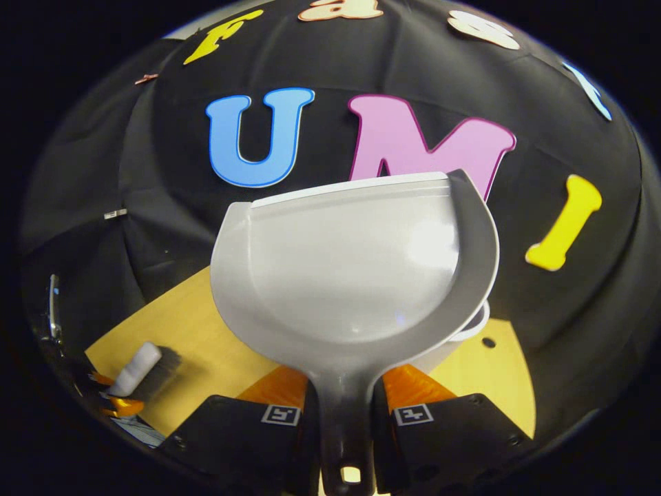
Identify whichever of pixel (166,337) and pixel (401,259) lies farther from the camera.
pixel (166,337)
Determine whether pixel (219,182) is positioned farther from the camera than pixel (238,378).
Yes.
Does pixel (375,359) or pixel (184,288) sit farther from the camera?
pixel (184,288)
Camera distance of pixel (184,300), in metres? Number only.
0.518
Straight-line distance, pixel (184,300) to pixel (166,337), in metres? Number only.
0.159
I need the actual distance from pixel (401,259) to pixel (238,378), not the on-screen one. Use metres. Number only.
0.410
